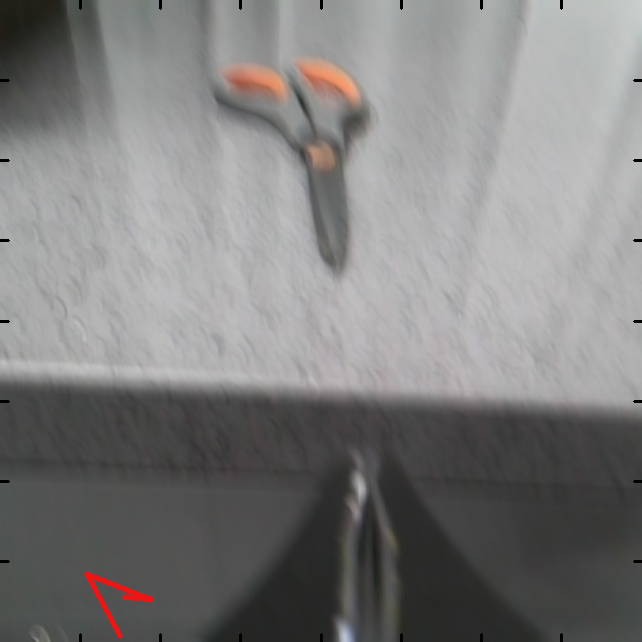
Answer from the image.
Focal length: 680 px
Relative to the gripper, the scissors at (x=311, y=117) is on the left.
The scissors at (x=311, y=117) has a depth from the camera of 13.3 inches.
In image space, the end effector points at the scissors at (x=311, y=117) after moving up.
